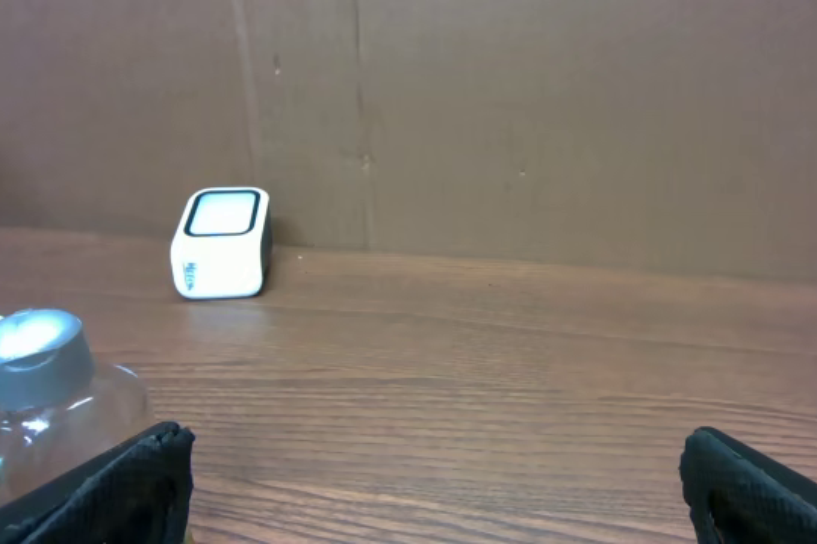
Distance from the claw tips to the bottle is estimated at 16.2cm.
